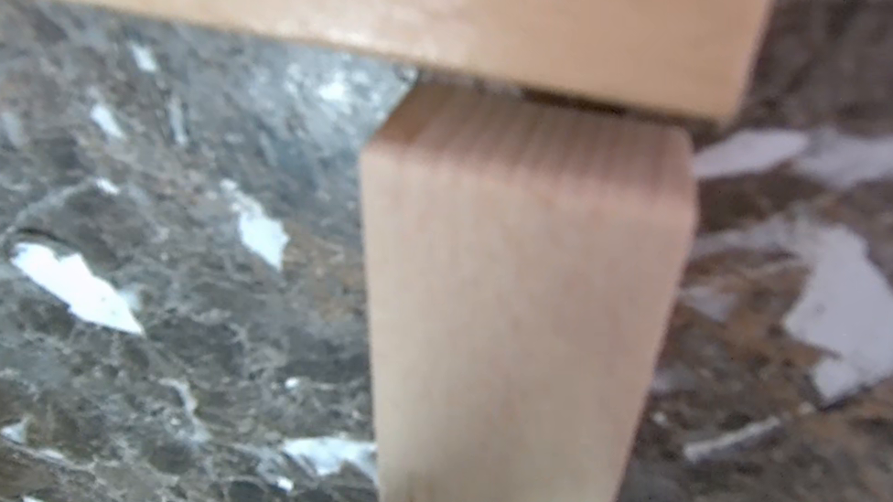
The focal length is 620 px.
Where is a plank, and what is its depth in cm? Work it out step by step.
Pixel: (519, 462)
Edges: (371, 361), (640, 413)
Apparent size = √((640 − 371)² + (413 − 361)²) = 274 px
Actual size ≈ 2.8 cm
Distance = focal length × actual size / apparent size = 620 × 2.8 / 274 = 6.3 cm
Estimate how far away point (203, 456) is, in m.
0.116
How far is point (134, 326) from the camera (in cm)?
10.0
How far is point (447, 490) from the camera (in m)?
0.076
